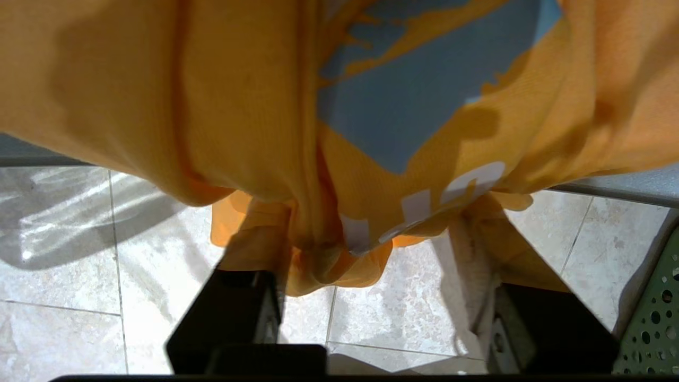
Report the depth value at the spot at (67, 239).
52.0 cm from the camera.
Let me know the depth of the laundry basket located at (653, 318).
It's 50.5 cm away.
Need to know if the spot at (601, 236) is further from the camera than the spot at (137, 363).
No
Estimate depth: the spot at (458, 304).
Depth: 55.2 cm.
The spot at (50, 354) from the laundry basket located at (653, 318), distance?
The distance is about 96.8 cm.
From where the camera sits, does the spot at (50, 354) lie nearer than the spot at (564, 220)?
No
